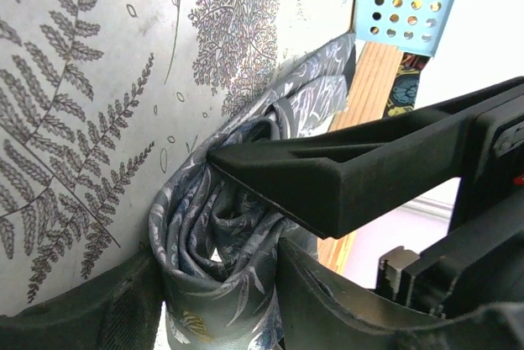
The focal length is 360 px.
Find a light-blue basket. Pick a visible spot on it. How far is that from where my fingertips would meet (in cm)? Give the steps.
Where the fingertips would meet: pixel (218, 244), depth ≈ 14.9 cm
Light-blue basket: pixel (400, 18), depth ≈ 33.1 cm
Ahead = object depth − fingertip depth = 33.1 − 14.9 = 18.2 cm
Right of the fingertips ≈ 16.7 cm
Down from the fingertips ≈ -18.4 cm
Total distance = √(ahead² + right² + down²) = √(18.2² + 16.7² + (-18.4)²) = 30.8 cm
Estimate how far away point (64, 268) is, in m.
0.10
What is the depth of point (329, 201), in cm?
9.9
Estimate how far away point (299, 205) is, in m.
0.11
